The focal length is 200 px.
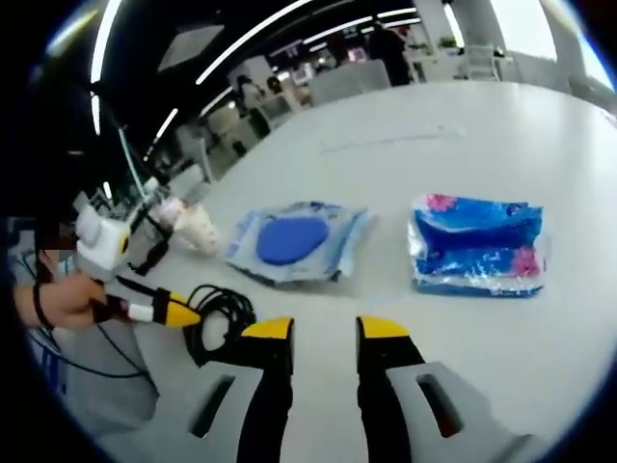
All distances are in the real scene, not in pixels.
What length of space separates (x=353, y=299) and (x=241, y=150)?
14.931 ft

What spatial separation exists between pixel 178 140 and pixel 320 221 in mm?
5189

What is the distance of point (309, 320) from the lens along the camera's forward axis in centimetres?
17.5

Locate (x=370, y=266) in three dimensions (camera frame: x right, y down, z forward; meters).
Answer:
(0.051, 0.039, 0.190)

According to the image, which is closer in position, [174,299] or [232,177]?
[174,299]

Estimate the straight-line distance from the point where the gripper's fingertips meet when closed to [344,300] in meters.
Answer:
0.052

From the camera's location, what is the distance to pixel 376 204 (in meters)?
0.248

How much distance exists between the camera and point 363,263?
0.195 m

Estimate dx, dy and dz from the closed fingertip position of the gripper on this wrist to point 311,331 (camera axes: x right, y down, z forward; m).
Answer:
(-0.017, 0.039, 0.039)

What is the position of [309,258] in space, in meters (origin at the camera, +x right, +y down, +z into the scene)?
(-0.009, 0.034, 0.220)

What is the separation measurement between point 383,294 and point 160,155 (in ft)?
18.689

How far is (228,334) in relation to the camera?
187 millimetres

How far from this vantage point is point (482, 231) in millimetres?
129

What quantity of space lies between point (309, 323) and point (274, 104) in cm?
279.3

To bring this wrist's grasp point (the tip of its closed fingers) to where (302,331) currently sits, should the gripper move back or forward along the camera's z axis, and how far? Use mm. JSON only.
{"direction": "forward", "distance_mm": 42}

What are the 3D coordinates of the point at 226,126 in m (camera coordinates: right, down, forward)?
(-1.967, -2.137, 3.693)

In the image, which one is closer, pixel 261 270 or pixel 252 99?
pixel 261 270

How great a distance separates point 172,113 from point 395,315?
5.373m

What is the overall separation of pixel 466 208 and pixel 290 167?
0.375 m

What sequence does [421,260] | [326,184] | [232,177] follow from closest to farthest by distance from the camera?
1. [421,260]
2. [326,184]
3. [232,177]

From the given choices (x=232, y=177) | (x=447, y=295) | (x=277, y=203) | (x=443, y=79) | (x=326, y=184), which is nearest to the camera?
(x=447, y=295)

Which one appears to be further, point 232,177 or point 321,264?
point 232,177

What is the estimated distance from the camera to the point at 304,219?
26.8cm

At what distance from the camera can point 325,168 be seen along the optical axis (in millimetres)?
375

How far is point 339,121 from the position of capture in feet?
1.907

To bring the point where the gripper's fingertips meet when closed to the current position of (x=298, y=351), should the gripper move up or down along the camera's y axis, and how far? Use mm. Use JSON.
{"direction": "down", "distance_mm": 55}

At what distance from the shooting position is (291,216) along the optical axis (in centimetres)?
28.9
